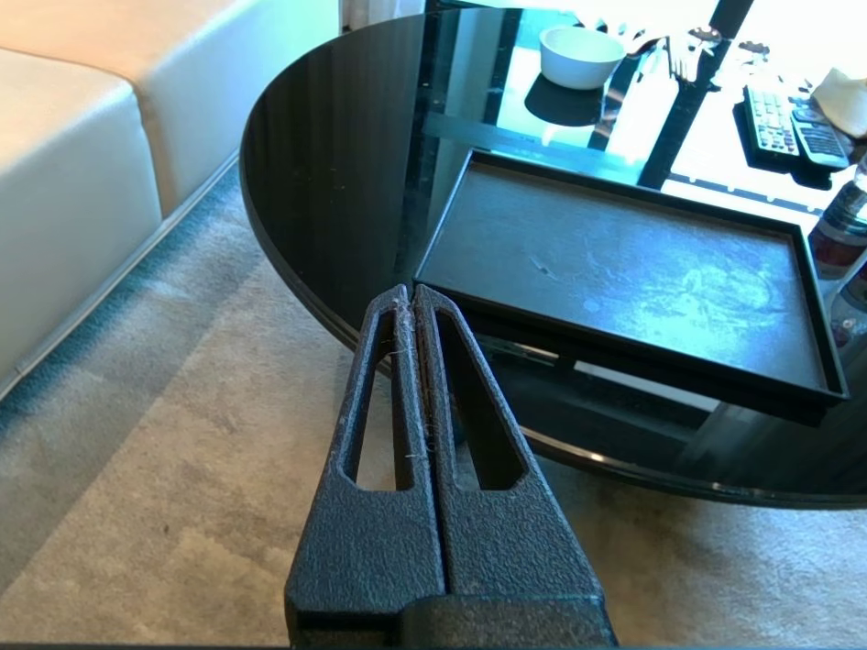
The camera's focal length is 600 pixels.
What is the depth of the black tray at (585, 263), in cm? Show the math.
True size ≈ 35.8 cm
Edge pixels: (440, 223), (829, 332)
Size in pixels = √((829 − 440)² + (332 − 223)²) = 404 px
Distance from the camera = focal length × true size ÷ size in pixels = 600 × 35.8 ÷ 404 = 53.2 cm
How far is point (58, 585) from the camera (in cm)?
76.3
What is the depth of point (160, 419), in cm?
96.0
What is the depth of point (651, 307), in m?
0.536
